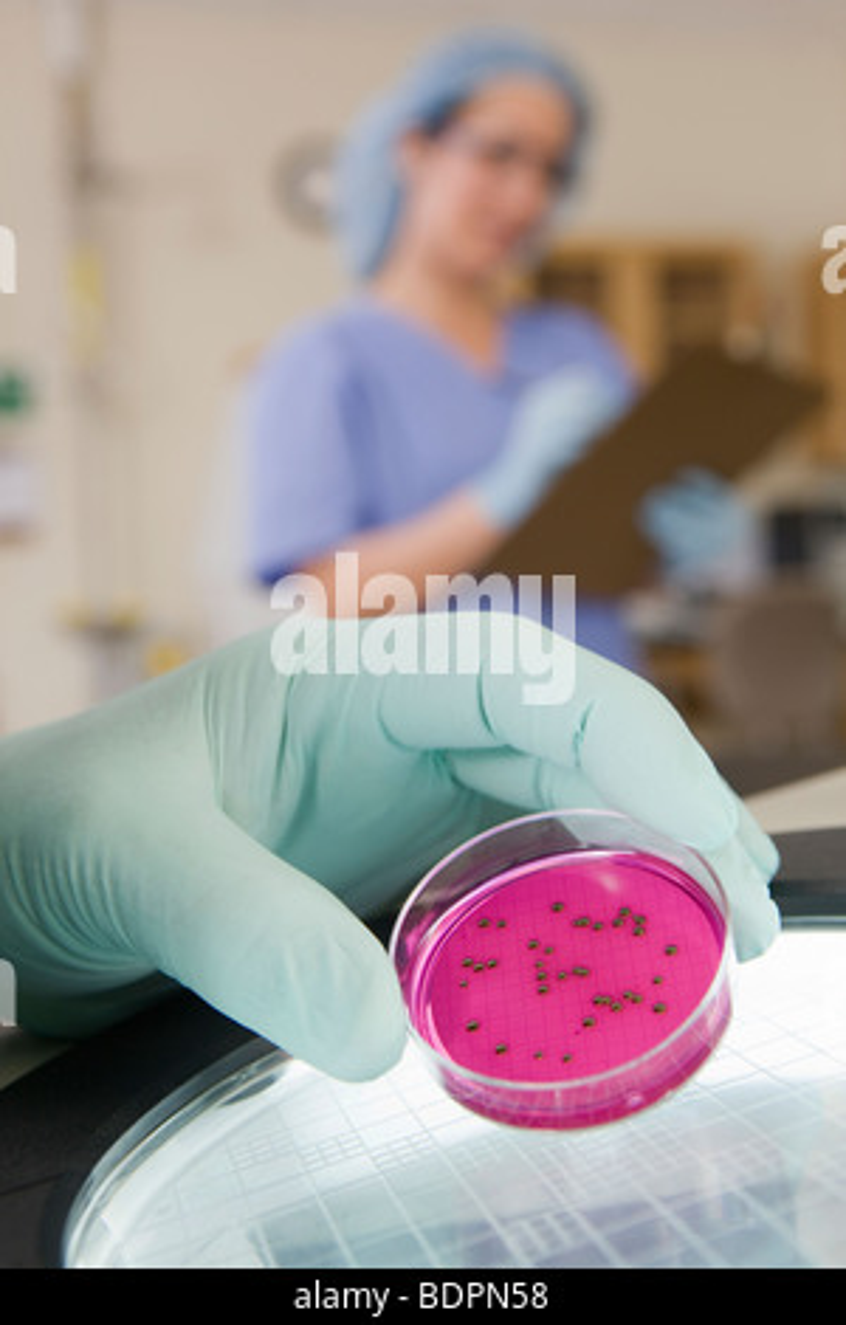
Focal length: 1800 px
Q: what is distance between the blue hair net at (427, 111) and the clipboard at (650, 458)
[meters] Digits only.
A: 0.42
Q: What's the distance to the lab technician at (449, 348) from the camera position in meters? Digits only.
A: 1.63
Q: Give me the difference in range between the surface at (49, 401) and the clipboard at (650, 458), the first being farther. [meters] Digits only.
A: 0.73
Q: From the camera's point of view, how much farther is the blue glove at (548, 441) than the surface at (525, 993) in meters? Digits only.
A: 0.80
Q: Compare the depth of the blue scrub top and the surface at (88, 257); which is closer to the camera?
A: blue scrub top
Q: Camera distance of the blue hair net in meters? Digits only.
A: 1.64
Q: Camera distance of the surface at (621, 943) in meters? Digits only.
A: 0.78
